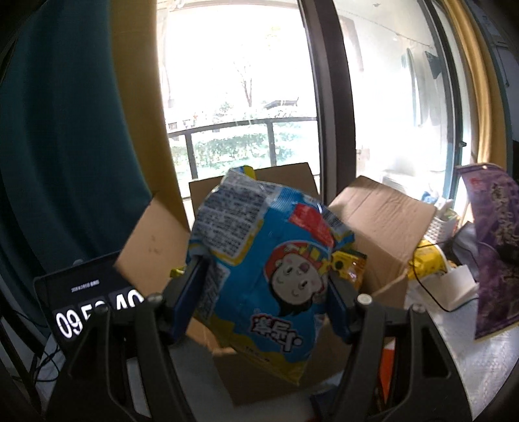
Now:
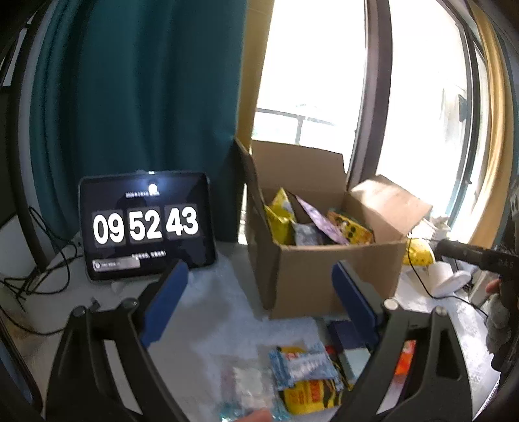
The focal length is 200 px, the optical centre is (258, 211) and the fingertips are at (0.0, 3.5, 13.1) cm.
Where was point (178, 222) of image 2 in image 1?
[126, 306]
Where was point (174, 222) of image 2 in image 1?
[122, 308]
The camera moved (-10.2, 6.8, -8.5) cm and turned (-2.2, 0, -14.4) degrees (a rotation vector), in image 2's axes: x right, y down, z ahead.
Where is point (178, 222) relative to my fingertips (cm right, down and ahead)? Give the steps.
In image 1: (126, 306)
Lens distortion: too large to triangulate
Estimated depth ≈ 33.1 cm
Right of the camera ≈ -14.0 cm
Down from the camera ≈ 2.0 cm
From the fingertips = (right, down, depth) - fingertips = (-14.0, 2.0, 33.1) - (0.0, 3.5, 13.1) = (-14.0, -1.5, 20.0) cm
Between the fingers? no
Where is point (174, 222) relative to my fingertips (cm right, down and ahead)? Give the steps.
In image 1: (122, 308)
Lens distortion: too large to triangulate
Estimated depth ≈ 32.6 cm
Right of the camera ≈ -14.7 cm
Down from the camera ≈ 2.0 cm
From the fingertips = (right, down, depth) - fingertips = (-14.7, 2.0, 32.6) - (0.0, 3.5, 13.1) = (-14.7, -1.5, 19.5) cm
Between the fingers? no
